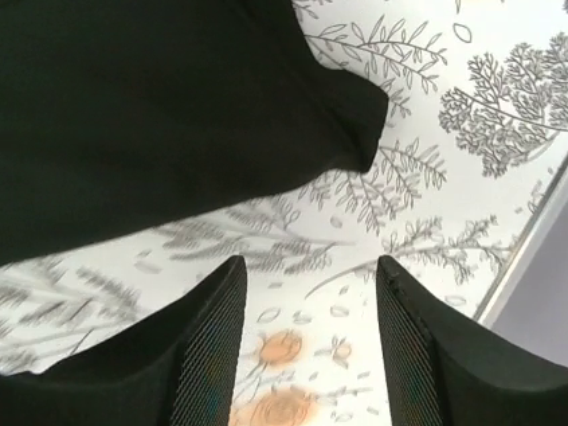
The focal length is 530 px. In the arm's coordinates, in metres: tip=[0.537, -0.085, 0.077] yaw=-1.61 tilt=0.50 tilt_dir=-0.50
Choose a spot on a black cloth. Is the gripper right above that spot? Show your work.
Black cloth: at (104, 73)
Spot straight below the gripper: (277, 193)
Offset right in the picture ≈ -0.054 m
Offset up in the picture ≈ 0.048 m
Picture right, in the arm's axes = (cos(yaw), sin(yaw)) = (cos(-1.61), sin(-1.61)) = (-0.039, -0.999)
Picture up, in the arm's axes = (-sin(yaw), cos(yaw)) = (0.999, -0.039)
Move = offset right × picture right + offset up × picture up = -0.054 × (-0.039, -0.999) + 0.048 × (0.999, -0.039) = (0.050, 0.052) m
Goal = tip + move = (0.537, -0.085) + (0.050, 0.052) = (0.587, -0.033) m
Length of the move = √(0.050² + 0.052²) = 0.072 m
Lined up (within 0.02 m)? 0.072 ≥ 0.02, so no
